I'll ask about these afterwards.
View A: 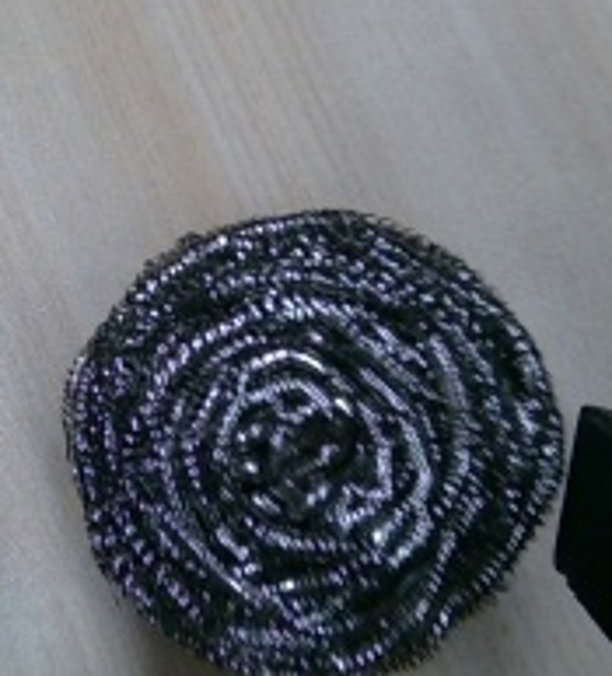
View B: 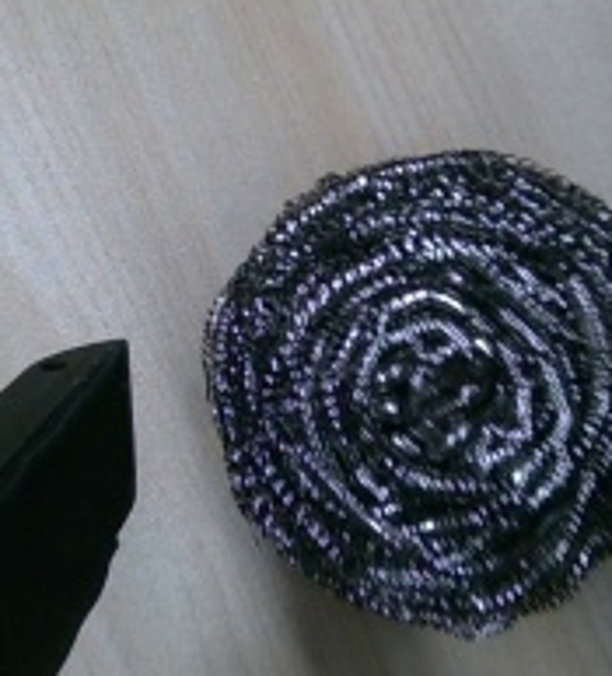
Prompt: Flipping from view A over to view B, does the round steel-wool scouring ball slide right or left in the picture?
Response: Right.

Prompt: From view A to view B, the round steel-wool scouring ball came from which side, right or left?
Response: Left.

